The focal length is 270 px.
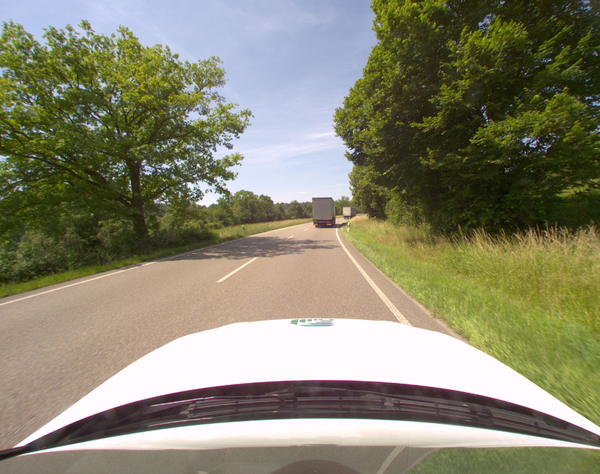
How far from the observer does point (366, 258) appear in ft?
32.5

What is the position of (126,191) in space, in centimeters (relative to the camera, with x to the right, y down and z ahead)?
(-947, -249, 1492)

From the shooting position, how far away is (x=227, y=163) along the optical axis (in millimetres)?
18874

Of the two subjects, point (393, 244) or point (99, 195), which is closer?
point (393, 244)

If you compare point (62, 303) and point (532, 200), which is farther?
point (532, 200)

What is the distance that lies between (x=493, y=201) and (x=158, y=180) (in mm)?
17572

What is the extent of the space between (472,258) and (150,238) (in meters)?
15.2

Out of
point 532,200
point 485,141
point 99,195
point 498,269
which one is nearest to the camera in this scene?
point 498,269

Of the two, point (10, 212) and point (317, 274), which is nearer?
point (317, 274)

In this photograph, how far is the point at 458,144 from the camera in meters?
8.84

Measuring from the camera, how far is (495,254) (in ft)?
21.3

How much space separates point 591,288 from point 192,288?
22.7ft

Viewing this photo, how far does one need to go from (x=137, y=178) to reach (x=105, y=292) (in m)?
11.9

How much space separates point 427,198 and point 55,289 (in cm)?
1574

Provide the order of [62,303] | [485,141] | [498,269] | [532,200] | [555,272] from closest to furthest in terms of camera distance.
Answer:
[555,272] < [62,303] < [498,269] < [485,141] < [532,200]

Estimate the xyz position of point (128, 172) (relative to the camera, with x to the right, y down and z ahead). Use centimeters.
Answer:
(-1021, -382, 1618)

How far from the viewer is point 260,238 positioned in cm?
2005

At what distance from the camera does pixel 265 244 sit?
607 inches

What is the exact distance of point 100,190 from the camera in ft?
48.9

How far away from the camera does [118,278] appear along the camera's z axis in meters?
7.41

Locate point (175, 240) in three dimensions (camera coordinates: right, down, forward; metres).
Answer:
(-7.39, 0.17, 16.36)

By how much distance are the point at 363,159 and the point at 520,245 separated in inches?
333

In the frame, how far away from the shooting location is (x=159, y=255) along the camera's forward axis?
453 inches
